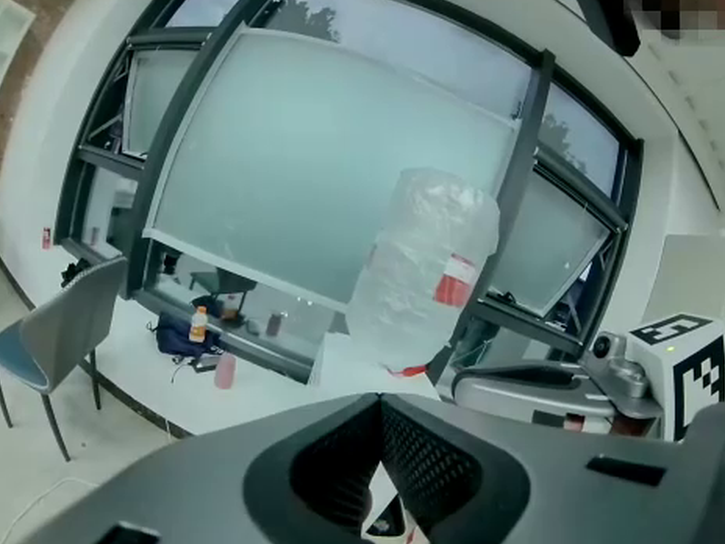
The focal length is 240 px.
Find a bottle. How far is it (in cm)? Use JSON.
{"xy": [435, 244], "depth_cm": 43.8}
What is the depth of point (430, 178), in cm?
45.4
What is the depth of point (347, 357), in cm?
54.2
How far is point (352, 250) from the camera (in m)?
1.073
